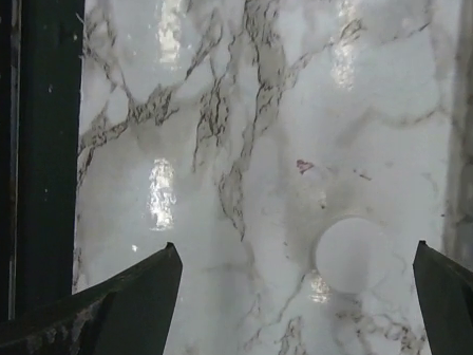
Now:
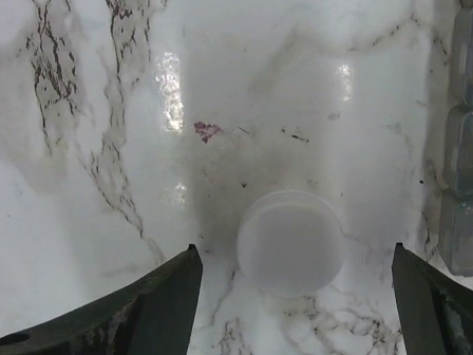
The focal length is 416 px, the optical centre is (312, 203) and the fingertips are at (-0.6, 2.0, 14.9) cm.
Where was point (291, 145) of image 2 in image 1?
[359, 181]
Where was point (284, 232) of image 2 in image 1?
[350, 241]
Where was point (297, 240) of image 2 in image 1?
[357, 248]
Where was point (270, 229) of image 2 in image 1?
[338, 241]
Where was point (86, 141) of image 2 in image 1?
[221, 165]
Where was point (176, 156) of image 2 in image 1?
[280, 182]
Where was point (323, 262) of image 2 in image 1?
[372, 270]
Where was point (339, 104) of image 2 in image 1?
[392, 156]
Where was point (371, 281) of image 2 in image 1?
[403, 291]
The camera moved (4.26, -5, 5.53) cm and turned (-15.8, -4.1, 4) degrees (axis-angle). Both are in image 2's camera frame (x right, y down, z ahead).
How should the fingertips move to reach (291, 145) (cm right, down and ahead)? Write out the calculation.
In image 1: (359, 181)
Lens distortion: small
Corrected for the turn = (359, 181) rotated by (15.8, 4.1, -4) degrees = (387, 56)
Parallax in x = 387 - 291 = 96 px
Pixels from centre = 387 - 312 = 75 px
Depth = (focal length · move right - pixels from centre · move ahead) / parallax = (416 · 4.26 - 75 · 5.53) / 96 = (1772.16 - 414.75) / 96 = 1357.41 / 96 = 14.1 cm
Right of the camera = (x - centre x) · depth / focal length = (291 - 312) · 14.1 / 416 = -0.7 cm
Down from the camera = (y - centre y) · depth / focal length = (145 - 203) · 14.1 / 416 = -2.0 cm
Offset = (right, down, depth) - fingertips = (-0.7, -2.0, 14.1) - (-0.6, 2.0, 14.9) = (-0.1, -4.0, -0.8) cm
Is that point where the fingertips would close? no
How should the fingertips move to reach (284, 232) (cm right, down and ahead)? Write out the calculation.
In image 1: (350, 241)
Lens distortion: small
Corrected for the turn = (350, 241) rotated by (15.8, 4.1, -4) degrees = (380, 121)
Parallax in y = 121 - 232 = -111 px
Pixels from centre = 121 - 203 = -82 px
Depth = (focal length · move down - pixels from centre · move ahead) / parallax = (416 · (-5) - (-82) · 5.53) / (-111) = (-2080 - (-453.46)) / (-111) = -1626.54 / (-111) = 14.7 cm
Right of the camera = (x - centre x) · depth / focal length = (284 - 312) · 14.7 / 416 = -1.0 cm
Down from the camera = (y - centre y) · depth / focal length = (232 - 203) · 14.7 / 416 = 1.0 cm
Offset = (right, down, depth) - fingertips = (-1.0, 1.0, 14.7) - (-0.6, 2.0, 14.9) = (-0.4, -1.0, -0.2) cm
Is that point where the fingertips would close? maybe
